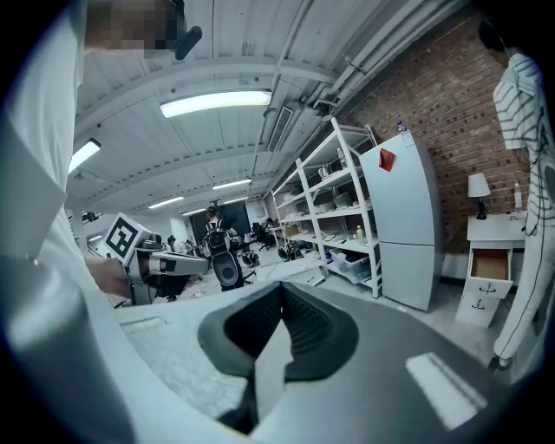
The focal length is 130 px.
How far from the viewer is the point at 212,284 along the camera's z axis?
2733mm

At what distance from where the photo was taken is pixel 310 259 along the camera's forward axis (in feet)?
6.944

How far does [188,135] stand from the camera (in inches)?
69.72

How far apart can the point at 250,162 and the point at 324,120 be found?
2.678 m

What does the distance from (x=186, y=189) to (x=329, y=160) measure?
4.494 metres

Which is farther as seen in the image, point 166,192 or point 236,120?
point 166,192

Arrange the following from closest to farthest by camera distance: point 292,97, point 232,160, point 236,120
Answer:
1. point 292,97
2. point 236,120
3. point 232,160

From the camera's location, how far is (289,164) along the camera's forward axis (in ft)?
11.344

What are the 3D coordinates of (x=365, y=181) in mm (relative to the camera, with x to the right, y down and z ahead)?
(1223, -535, 1667)

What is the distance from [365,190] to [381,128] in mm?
868

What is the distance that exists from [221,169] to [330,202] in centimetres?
306.5

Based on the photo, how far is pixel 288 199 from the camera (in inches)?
117.51

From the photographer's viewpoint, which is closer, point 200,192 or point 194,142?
point 194,142

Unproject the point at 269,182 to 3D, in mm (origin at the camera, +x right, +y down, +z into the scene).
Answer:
(-473, -1488, 5261)

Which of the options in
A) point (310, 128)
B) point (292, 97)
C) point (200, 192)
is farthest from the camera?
point (200, 192)

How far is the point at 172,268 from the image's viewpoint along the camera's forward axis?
0.602 ft

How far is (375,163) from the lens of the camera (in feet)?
3.046

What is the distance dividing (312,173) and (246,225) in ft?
5.709

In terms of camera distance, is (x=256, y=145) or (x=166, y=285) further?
(x=256, y=145)

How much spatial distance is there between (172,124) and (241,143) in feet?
4.633

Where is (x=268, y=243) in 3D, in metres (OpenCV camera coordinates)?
(-0.508, 1.009, 5.305)

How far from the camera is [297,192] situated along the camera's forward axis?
8.519ft

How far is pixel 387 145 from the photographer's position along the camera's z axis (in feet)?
2.551
